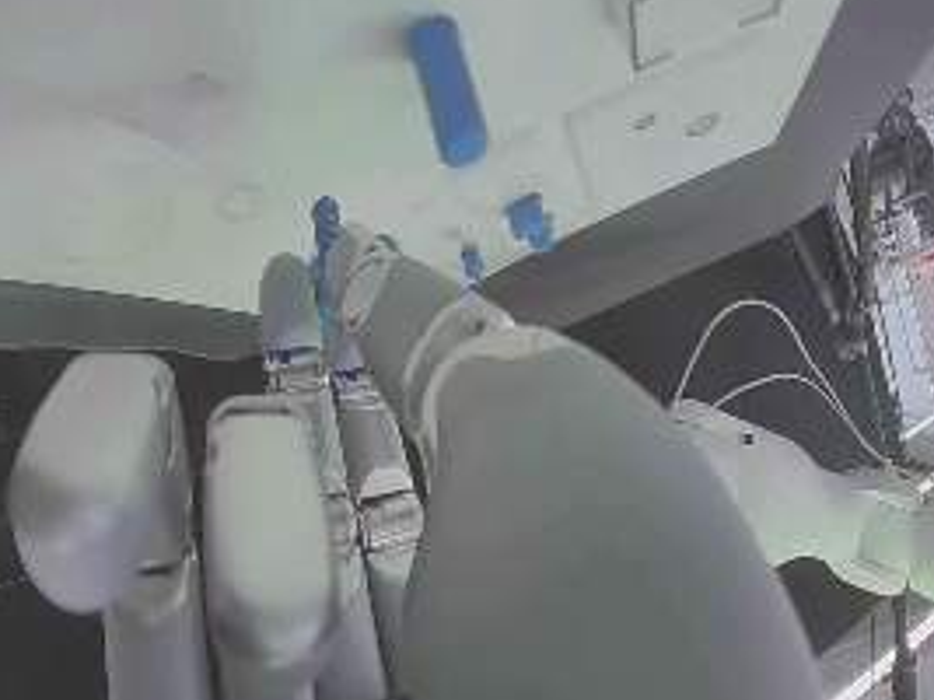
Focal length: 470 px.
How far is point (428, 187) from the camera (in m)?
0.24
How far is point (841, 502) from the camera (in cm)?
40.6
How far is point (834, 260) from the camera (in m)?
0.67
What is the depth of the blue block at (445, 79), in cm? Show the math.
True size ≈ 4.3 cm
Opposite edges: (427, 18), (470, 162)
Size in the image = √((470 - 427)² + (162 - 18)²) = 150 px
Depth = focal length × true size / size in the image = 470 × 4.3 / 150 = 13.5 cm
